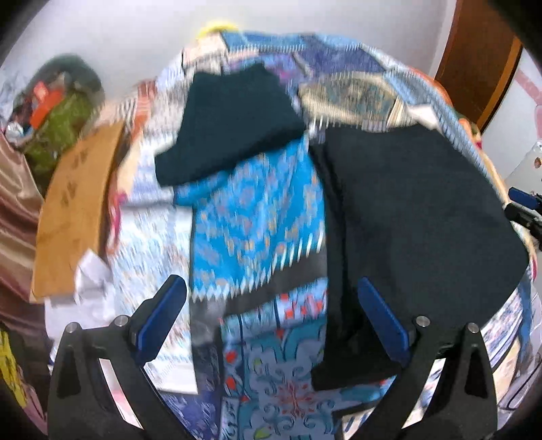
Please report the distance between the lens and point (209, 145). -> about 30.9 centimetres
what is distance of point (165, 353) to the camera -> about 18.0 centimetres
How far is point (228, 170) from where the picture was taken? -> about 30.7 centimetres
So how far away from us is point (282, 366) in this picture? -> about 14.3 centimetres
Find the depth of point (348, 161). -> about 19.5 centimetres
Find the distance between point (298, 285) and the camera. -> about 17.1 centimetres
What's the as-the-crow-flies distance from point (131, 231) to point (209, 145)? -> about 18.0 centimetres
